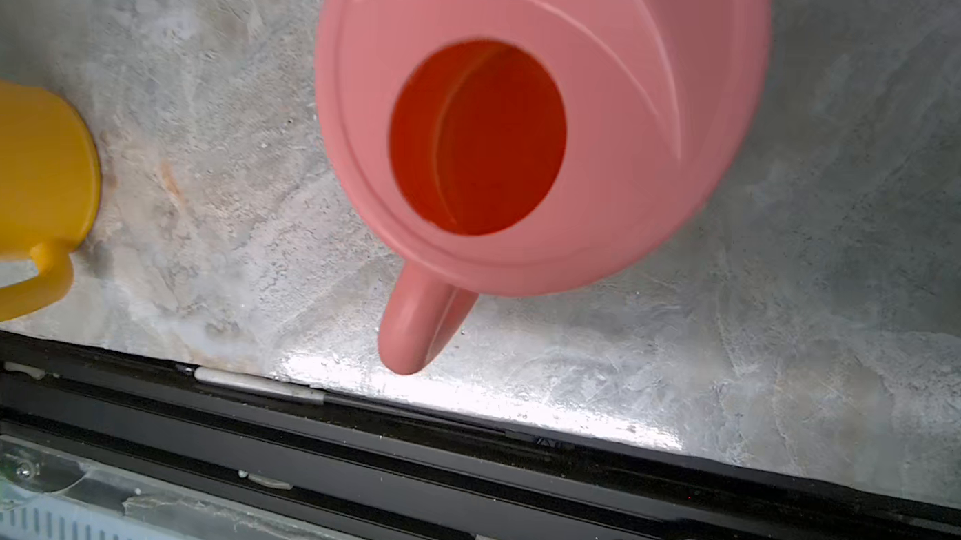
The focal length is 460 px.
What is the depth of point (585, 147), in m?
0.095
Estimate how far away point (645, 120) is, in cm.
9.1
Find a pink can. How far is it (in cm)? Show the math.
Pixel: (543, 36)
Edges: (323, 133), (744, 133)
Span in the image = 744 - 323 = 421 px
Physical span ≈ 8.8 cm
Depth = focal length * physical span / span in the image = 460 * 8.8 / 421 = 9.6 cm
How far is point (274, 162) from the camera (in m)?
0.238
